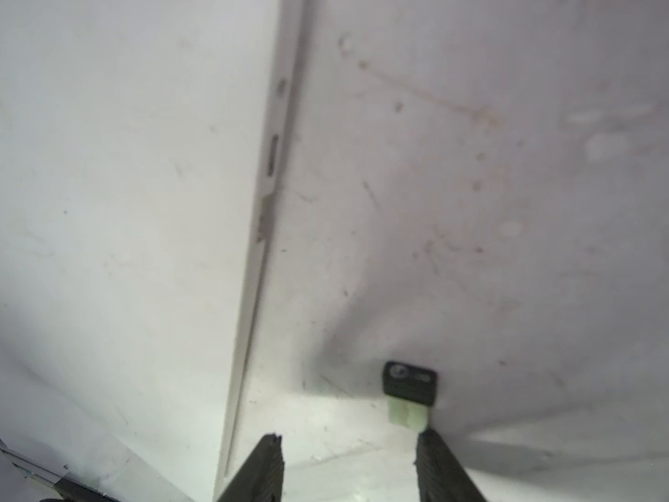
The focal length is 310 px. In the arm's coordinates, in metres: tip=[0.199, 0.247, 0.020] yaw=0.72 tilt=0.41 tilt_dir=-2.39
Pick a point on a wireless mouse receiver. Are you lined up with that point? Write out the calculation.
Wireless mouse receiver: at (410, 392)
Going straight down, the gripper lands at: (361, 421)
Offset right in the image ≈ 0.015 m
Offset up in the image ≈ 0.022 m
Image right, in the arm's axes = (cos(yaw), sin(yaw)) = (cos(0.72), sin(0.72)) = (0.752, 0.659)
Image up, in the arm's axes = (-sin(yaw), cos(yaw)) = (-0.659, 0.752)
Move = offset right * image right + offset up * image up = 0.015 * (0.752, 0.659) + 0.022 * (-0.659, 0.752) = (-0.003, 0.026) m
New position = tip + move = (0.199, 0.247) + (-0.003, 0.026) = (0.196, 0.273) m
Distance to move = sqrt((-0.003)^2 + 0.026^2) = 0.026 m
Lined up (within 0.02 m)? 0.026 >= 0.02, so no
